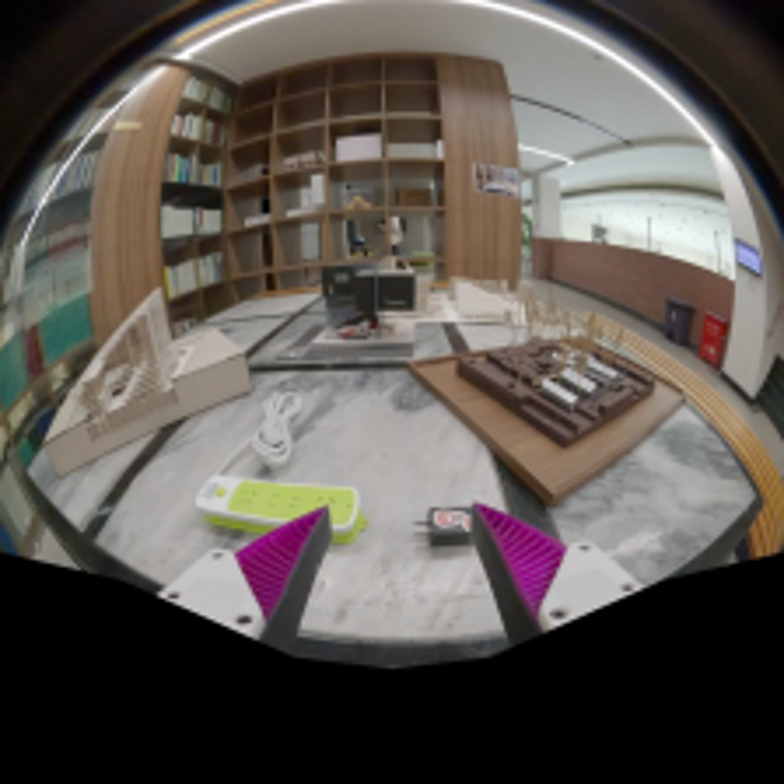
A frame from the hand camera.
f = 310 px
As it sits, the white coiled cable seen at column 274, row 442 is 4.7 centimeters tall.
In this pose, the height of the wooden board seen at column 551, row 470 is 2.0 centimeters.
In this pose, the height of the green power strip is 3.2 centimeters.
